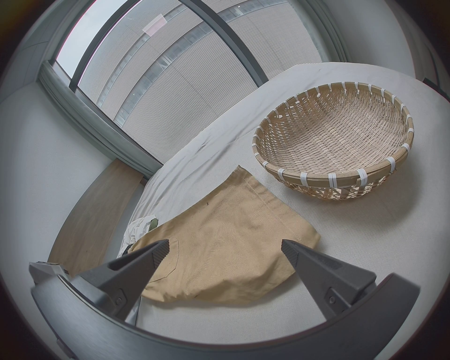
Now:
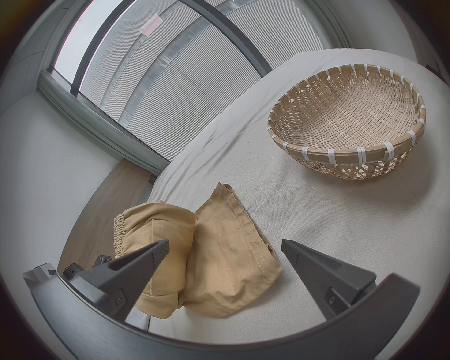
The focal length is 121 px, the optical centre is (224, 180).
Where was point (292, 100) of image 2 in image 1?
[280, 116]
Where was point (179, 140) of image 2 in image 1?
[173, 144]
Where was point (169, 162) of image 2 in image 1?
[161, 164]
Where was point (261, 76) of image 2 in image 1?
[258, 85]
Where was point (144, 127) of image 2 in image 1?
[139, 129]
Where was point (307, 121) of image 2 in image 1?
[293, 137]
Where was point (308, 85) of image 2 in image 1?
[297, 101]
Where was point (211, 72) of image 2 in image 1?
[208, 78]
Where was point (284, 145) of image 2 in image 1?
[263, 164]
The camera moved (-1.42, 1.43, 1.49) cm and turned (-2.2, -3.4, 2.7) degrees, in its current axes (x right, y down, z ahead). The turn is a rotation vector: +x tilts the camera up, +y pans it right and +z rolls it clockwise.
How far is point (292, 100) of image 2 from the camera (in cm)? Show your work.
Same point in image 1: (280, 116)
Lens distortion: too large to triangulate
Depth ≈ 22.2 cm
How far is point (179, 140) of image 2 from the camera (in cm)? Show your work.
Same point in image 1: (173, 144)
Lens distortion: small
With the camera's turn undone = (173, 144) rotated by (2.2, 3.4, -2.7) degrees = (179, 142)
Parallax in y = 142 − 140 = 2 px, too small to triangulate
Depth ≈ 122.9 cm
